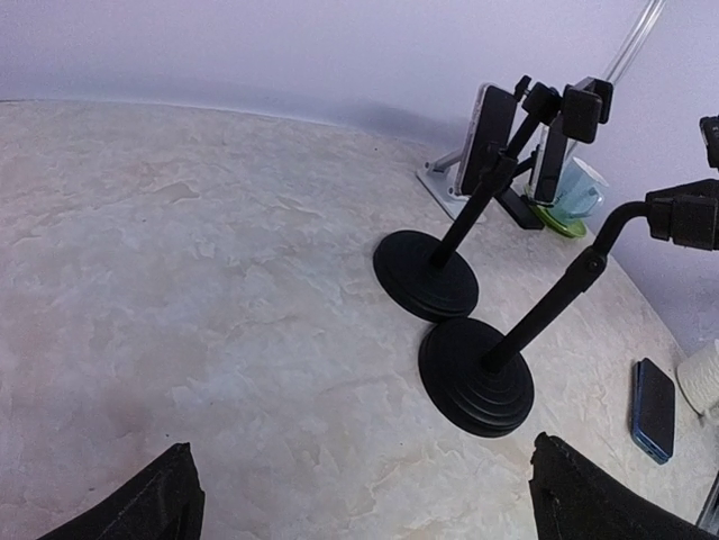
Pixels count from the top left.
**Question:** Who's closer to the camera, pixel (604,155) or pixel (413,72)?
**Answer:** pixel (413,72)

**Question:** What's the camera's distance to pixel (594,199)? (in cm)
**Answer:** 58.7 centimeters

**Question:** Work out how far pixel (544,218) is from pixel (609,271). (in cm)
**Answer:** 16.6 centimeters

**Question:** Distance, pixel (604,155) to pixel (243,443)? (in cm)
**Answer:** 92.6 centimeters

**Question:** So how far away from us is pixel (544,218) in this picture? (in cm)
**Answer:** 63.7 centimeters

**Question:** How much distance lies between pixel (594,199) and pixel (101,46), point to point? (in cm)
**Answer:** 77.4 centimeters

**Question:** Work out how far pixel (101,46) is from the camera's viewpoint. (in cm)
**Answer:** 37.2 centimeters

